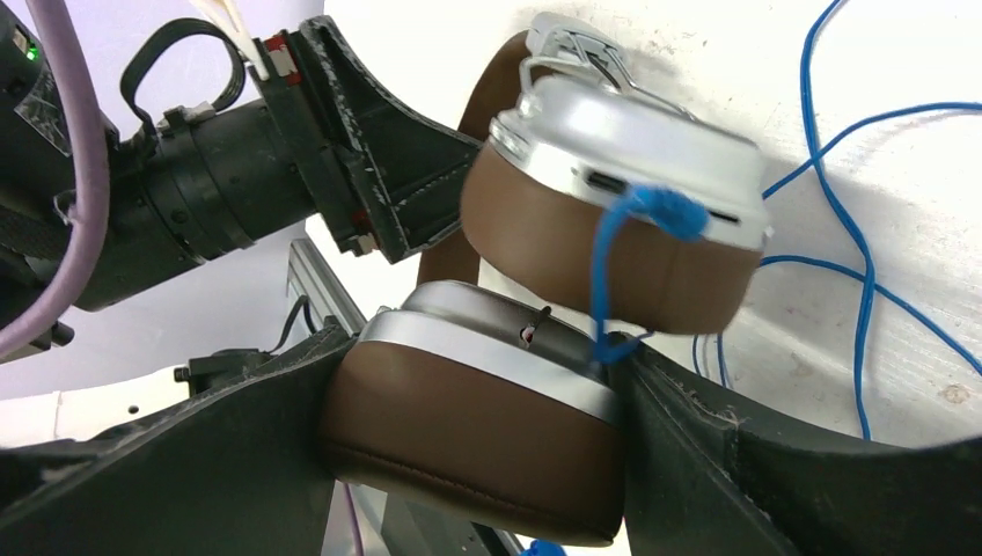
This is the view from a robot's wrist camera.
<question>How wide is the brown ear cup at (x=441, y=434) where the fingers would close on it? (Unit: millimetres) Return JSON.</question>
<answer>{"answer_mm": 26}</answer>
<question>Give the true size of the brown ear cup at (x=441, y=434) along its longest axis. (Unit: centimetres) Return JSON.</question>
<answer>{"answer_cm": 6.1}</answer>
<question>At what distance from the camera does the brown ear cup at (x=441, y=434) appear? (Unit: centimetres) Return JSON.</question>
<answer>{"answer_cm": 9.4}</answer>
